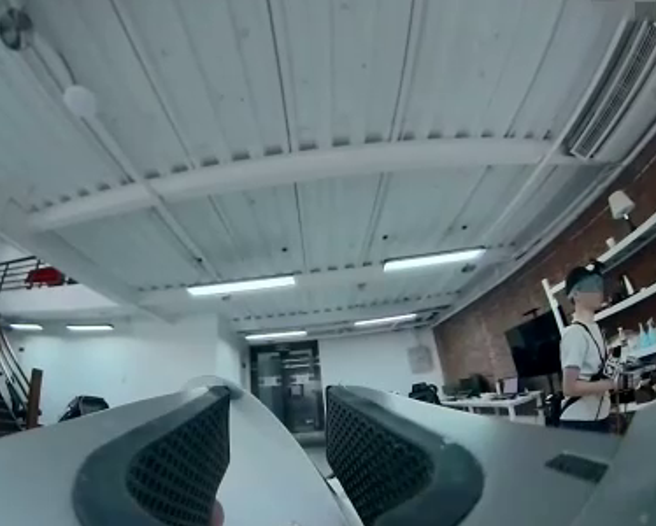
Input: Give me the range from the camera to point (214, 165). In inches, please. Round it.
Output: It's roughly 68in from the lens.
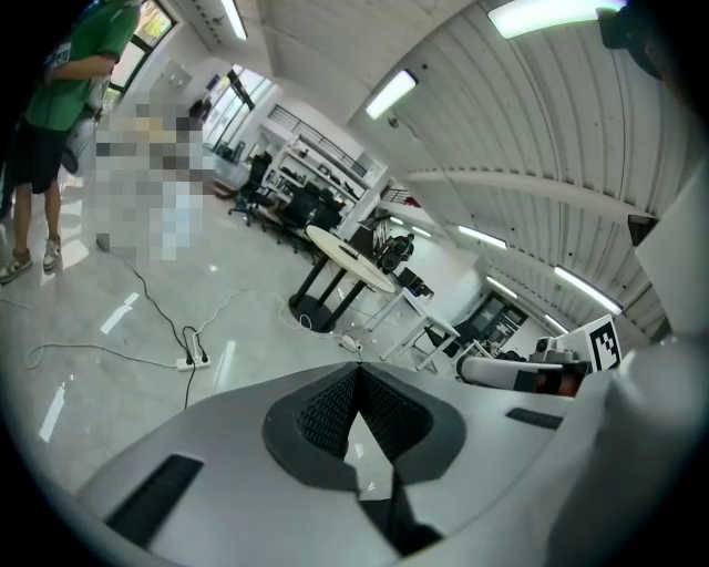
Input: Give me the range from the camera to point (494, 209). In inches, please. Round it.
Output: It's roughly 96in from the lens.
